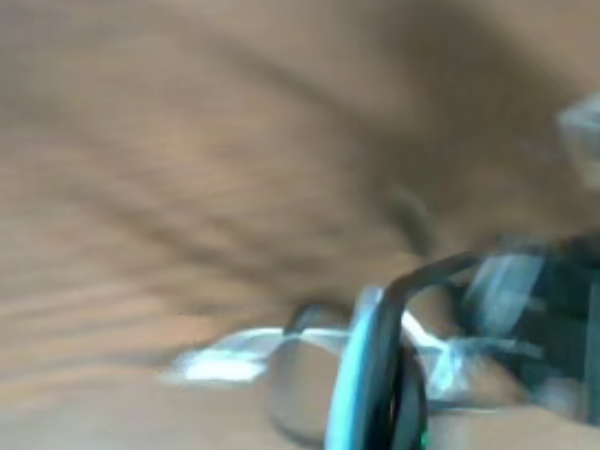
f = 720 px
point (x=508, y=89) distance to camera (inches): 19.9
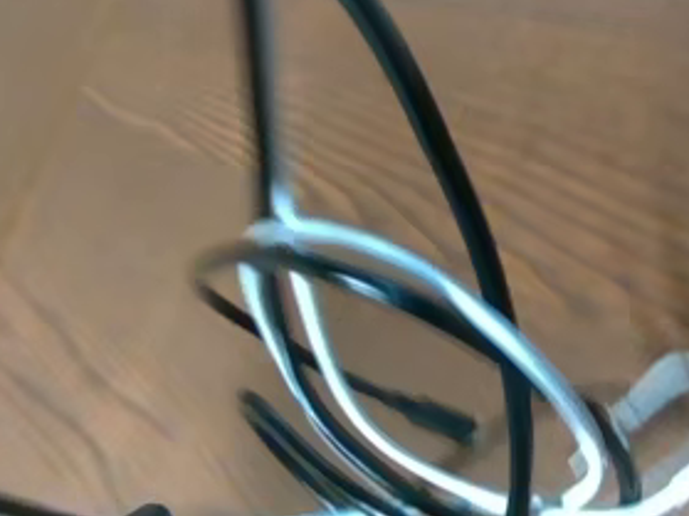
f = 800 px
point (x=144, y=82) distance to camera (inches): 30.1
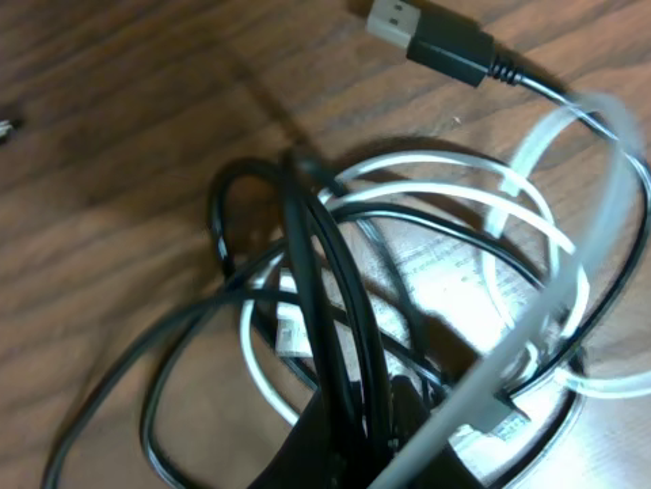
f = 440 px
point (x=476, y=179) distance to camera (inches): 5.1
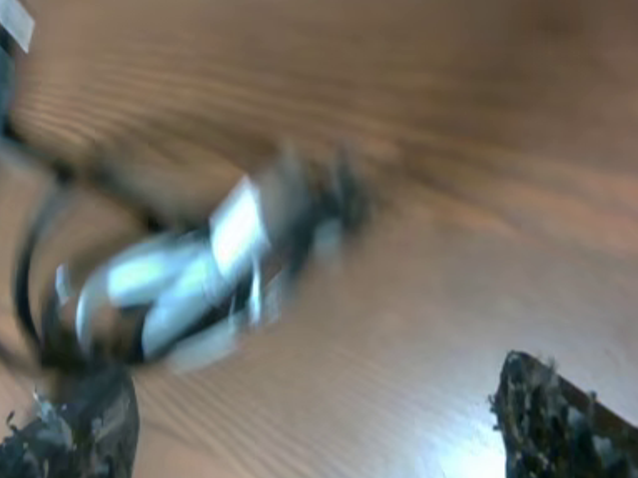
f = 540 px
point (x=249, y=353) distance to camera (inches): 13.3
